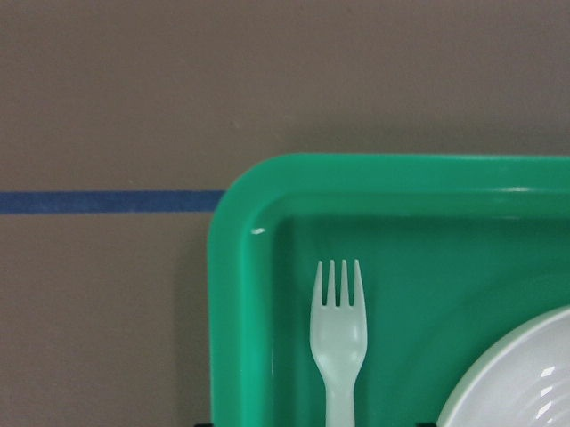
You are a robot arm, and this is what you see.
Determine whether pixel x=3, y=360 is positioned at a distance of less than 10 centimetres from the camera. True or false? false
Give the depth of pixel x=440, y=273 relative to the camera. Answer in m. 0.212 metres
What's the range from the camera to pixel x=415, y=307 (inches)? 8.4 inches
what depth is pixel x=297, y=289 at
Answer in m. 0.213 metres
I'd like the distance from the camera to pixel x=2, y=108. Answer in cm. 23.0 centimetres
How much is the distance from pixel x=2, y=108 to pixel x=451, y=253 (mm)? 257 millimetres
